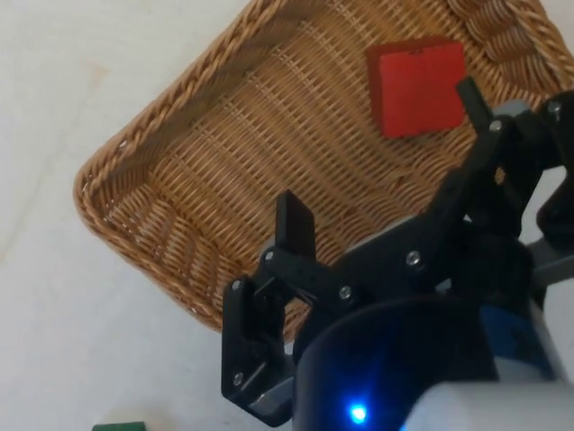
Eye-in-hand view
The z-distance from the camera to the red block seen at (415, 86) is 32.8 cm.
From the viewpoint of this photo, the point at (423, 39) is 36.0 cm away.
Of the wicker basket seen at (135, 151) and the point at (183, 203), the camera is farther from the point at (183, 203).
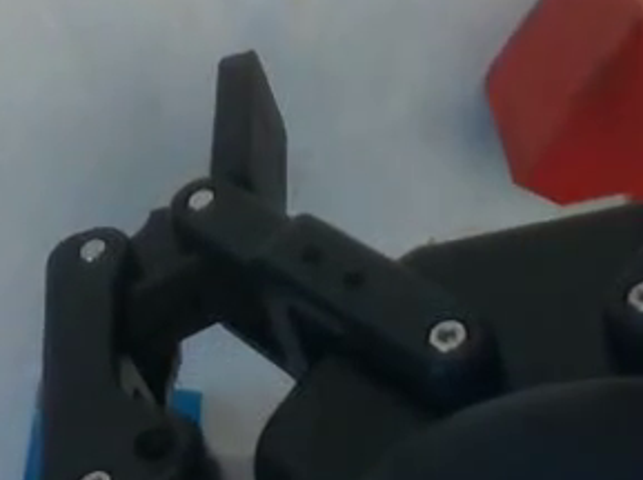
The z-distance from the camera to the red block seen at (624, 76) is 28.8 cm.
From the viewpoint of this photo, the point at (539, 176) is 30.3 cm away.
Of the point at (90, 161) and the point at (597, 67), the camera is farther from the point at (90, 161).
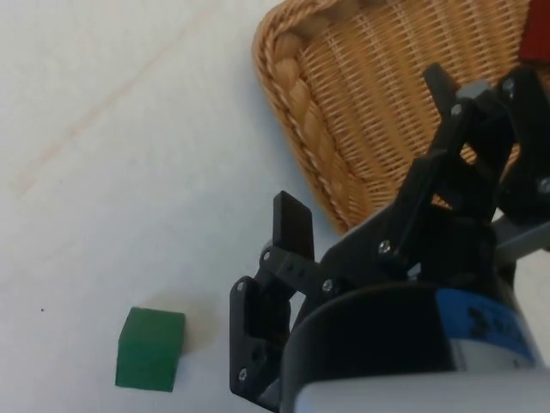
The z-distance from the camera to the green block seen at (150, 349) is 43.3 cm.
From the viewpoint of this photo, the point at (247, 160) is 43.6 cm away.
